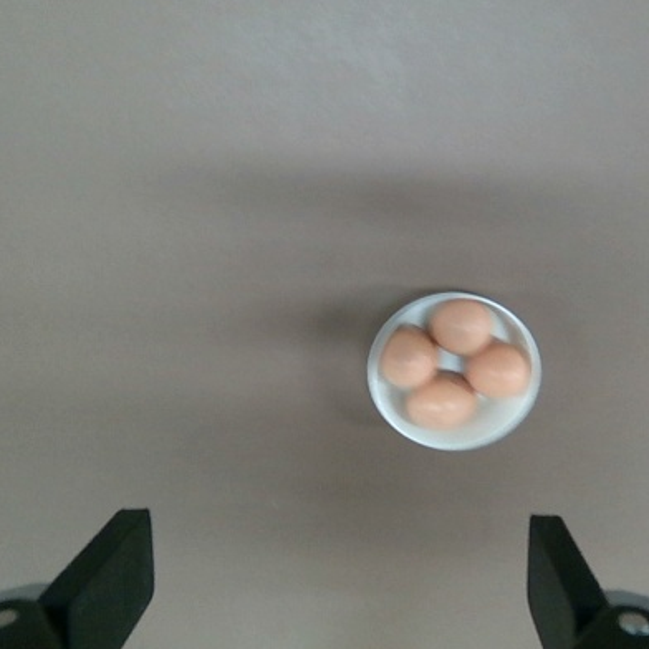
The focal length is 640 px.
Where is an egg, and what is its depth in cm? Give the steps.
Position in the image: (462, 323)
Edges: (429, 326), (492, 326)
Size in pixels = 492 - 429 = 63 px
Actual size: about 4.4 cm
Depth = focal length * actual size / size in pixels = 640 * 4.4 / 63 = 44.7 cm
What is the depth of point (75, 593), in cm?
11.4
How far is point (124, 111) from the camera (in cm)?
45.0
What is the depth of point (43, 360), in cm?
50.0
